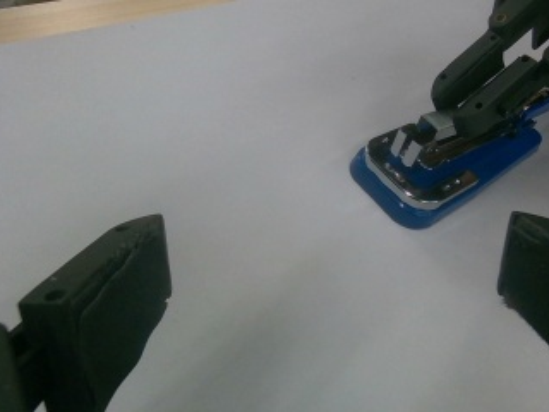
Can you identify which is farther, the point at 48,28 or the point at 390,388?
the point at 48,28

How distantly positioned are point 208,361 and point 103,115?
159mm

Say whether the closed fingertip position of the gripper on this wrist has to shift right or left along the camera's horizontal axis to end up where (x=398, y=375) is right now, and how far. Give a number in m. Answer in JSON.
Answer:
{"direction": "right", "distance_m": 0.033}

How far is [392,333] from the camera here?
0.508 feet

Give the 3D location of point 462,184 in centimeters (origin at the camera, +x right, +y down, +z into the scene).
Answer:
(10.0, -1.1, 19.2)

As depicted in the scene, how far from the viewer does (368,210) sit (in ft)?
0.644

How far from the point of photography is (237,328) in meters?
0.152

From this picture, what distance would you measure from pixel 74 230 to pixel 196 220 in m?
0.054

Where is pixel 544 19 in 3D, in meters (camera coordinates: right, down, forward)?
(0.137, -0.095, 0.180)

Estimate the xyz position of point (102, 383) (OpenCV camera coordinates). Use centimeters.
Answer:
(-3.1, 3.2, 6.9)

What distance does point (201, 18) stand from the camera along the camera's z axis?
311 mm

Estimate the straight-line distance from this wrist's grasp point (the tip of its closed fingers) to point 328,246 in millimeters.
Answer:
69

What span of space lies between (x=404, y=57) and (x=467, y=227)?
17.5cm

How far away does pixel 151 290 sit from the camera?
3.42 inches

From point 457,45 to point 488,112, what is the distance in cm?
20.3

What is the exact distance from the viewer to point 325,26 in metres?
0.325

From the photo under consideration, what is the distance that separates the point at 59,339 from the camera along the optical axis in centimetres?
6.3

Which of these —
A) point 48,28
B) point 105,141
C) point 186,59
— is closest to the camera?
point 105,141

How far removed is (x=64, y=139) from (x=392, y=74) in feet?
0.756

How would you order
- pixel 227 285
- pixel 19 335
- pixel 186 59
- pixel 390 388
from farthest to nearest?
pixel 186 59, pixel 227 285, pixel 390 388, pixel 19 335

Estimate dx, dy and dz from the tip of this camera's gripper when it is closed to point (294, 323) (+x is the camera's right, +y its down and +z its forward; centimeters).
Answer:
(-0.8, 4.1, 4.2)

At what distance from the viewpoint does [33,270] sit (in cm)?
16.1

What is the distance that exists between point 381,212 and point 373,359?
0.257 feet

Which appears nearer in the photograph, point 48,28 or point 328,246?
point 328,246

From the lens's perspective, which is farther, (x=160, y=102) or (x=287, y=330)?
(x=160, y=102)

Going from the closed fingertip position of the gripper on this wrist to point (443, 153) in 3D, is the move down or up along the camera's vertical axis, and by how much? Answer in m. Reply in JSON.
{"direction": "up", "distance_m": 0.035}

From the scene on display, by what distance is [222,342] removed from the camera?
0.485 feet
